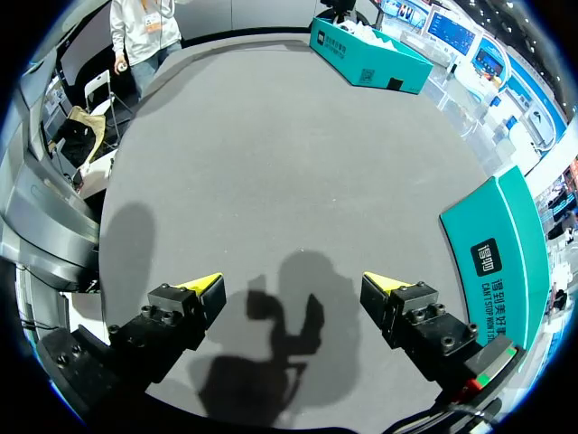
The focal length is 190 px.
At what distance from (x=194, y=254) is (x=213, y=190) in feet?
0.323

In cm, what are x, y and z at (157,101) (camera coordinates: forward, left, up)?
(36.9, 36.6, 29.4)

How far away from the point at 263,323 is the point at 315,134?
31.3cm

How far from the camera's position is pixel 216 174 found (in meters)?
0.280

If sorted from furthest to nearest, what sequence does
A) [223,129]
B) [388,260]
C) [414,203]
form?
[223,129] → [414,203] → [388,260]

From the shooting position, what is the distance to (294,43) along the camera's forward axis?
575mm

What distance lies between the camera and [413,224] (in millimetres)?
266

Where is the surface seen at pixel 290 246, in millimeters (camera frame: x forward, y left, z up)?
(242, 1, -48)

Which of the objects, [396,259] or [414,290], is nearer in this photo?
[414,290]

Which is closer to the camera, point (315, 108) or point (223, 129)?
point (223, 129)

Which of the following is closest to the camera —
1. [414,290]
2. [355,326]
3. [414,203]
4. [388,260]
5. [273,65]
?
[414,290]

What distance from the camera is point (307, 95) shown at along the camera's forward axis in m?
0.386

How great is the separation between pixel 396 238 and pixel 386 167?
0.131 metres

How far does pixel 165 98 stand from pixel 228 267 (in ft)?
1.580

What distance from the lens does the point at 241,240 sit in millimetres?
241

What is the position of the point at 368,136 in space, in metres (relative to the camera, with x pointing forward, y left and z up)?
(0.341, -0.154, 0.146)

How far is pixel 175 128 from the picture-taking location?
32.1 cm

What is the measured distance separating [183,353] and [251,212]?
0.223m

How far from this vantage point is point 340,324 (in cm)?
20.3

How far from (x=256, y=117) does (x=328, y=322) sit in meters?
0.367

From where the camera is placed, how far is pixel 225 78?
0.413m

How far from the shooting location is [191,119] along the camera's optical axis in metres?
0.334

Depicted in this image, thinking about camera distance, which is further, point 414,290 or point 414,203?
point 414,203
